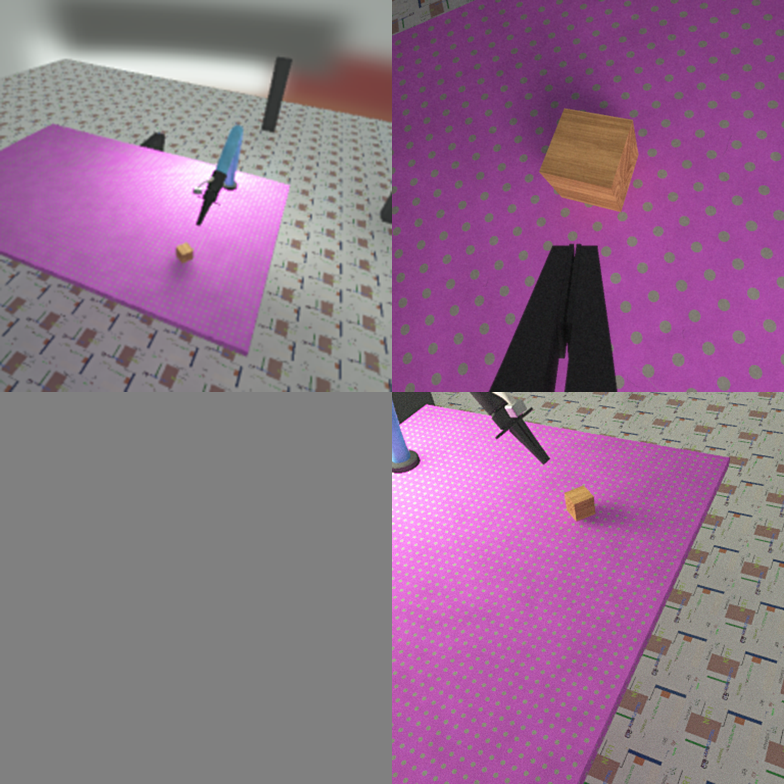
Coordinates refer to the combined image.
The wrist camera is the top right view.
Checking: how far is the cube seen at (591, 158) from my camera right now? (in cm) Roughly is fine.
20
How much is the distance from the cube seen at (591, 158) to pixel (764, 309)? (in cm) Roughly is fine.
15
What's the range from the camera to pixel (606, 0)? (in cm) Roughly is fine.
32
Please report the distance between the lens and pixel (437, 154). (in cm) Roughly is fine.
30
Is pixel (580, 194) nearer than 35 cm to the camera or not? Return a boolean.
True
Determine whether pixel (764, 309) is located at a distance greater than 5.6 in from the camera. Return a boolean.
True
